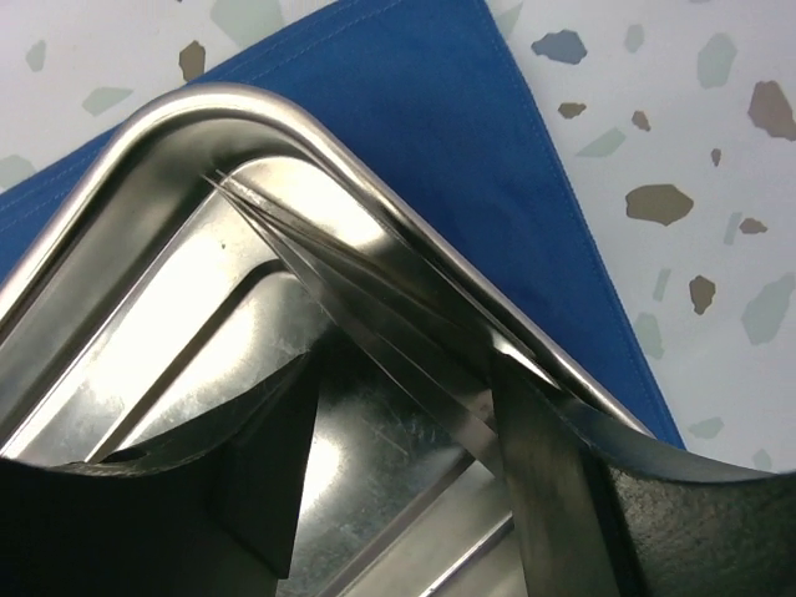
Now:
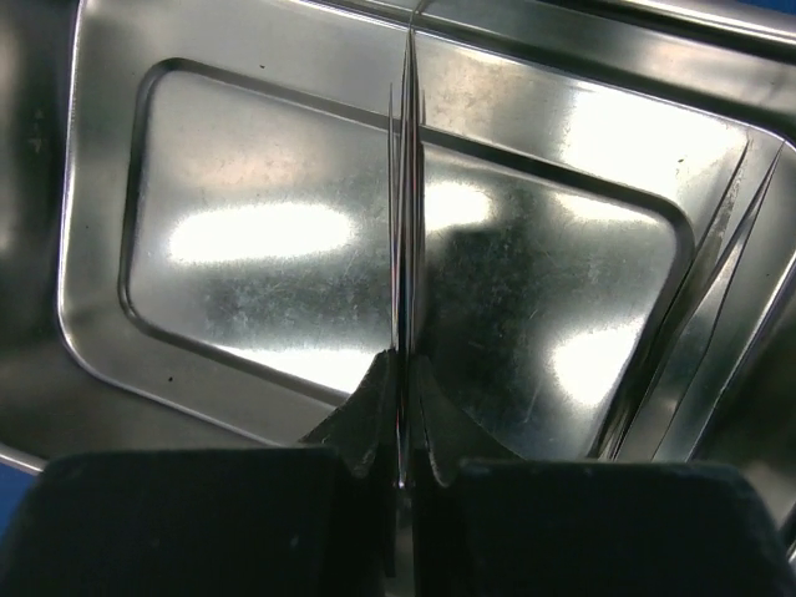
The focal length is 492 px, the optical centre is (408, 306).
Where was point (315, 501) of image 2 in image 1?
on the gripper
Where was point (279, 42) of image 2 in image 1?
out of view
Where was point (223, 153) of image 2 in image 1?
out of view
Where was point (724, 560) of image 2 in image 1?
on the gripper
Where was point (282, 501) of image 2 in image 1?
on the gripper
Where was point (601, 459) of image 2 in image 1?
on the gripper
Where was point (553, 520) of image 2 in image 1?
on the gripper
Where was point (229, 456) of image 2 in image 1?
on the gripper
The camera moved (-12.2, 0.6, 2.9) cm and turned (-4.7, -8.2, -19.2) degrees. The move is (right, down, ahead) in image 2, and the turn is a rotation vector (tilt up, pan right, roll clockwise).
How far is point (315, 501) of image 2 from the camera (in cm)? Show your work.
Match in image 1: it moves with the camera, so can't triangulate
Depth by eye ≈ 3.2 cm
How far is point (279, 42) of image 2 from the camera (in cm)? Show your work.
Match in image 1: out of view, so can't triangulate
Depth by eye ≈ 14.5 cm
